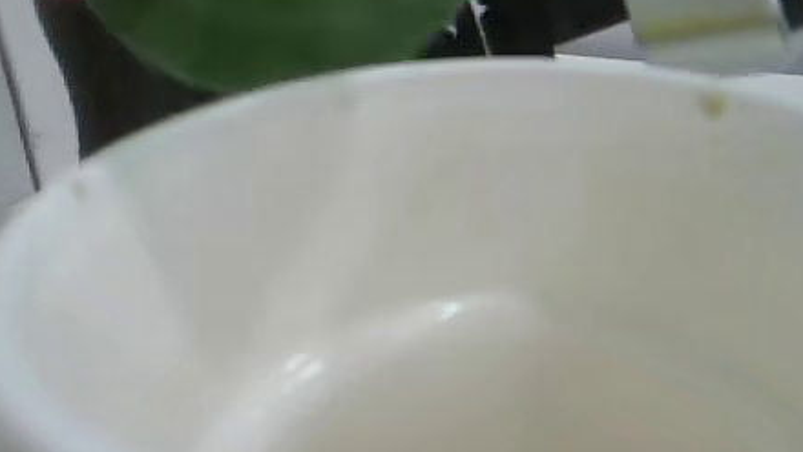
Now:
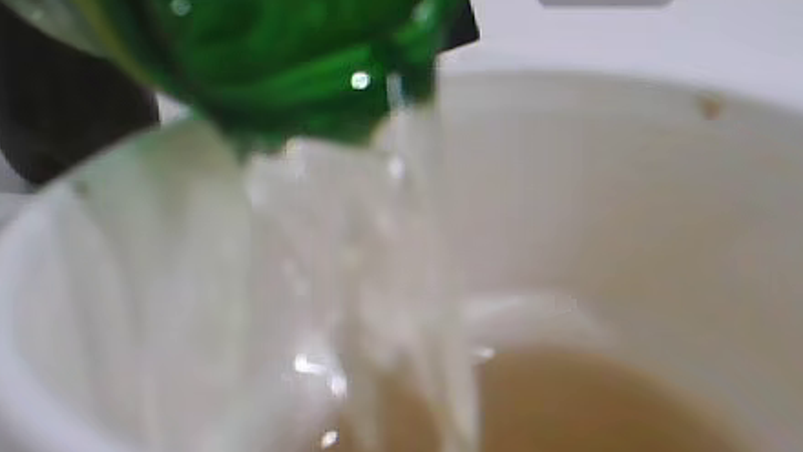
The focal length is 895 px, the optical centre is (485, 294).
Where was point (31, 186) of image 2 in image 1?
hidden
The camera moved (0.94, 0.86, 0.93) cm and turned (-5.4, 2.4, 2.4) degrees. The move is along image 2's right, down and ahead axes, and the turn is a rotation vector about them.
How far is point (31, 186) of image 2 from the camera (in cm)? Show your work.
In image 1: hidden, so can't triangulate
Depth ≈ 33.4 cm
